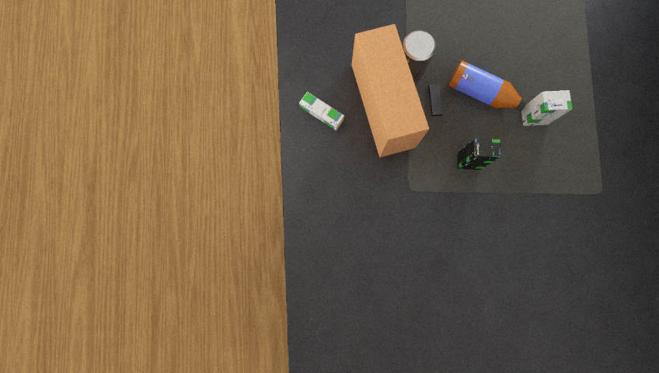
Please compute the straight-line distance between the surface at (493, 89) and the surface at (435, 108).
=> 0.13 m
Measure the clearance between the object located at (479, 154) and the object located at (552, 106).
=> 0.12 m
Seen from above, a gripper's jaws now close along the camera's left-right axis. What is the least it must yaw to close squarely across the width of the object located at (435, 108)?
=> 5°
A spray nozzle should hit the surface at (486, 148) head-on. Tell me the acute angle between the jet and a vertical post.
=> 0°
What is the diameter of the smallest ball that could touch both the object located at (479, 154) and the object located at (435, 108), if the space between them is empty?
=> 0.09 m
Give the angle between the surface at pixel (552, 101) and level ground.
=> 0°
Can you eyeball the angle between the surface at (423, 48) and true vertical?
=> 90°
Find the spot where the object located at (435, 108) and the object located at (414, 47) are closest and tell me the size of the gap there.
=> 0.02 m
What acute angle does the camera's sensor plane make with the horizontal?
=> 10°
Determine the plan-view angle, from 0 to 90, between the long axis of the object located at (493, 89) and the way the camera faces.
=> 64°
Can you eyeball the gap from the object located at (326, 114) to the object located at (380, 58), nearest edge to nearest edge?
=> 0.05 m
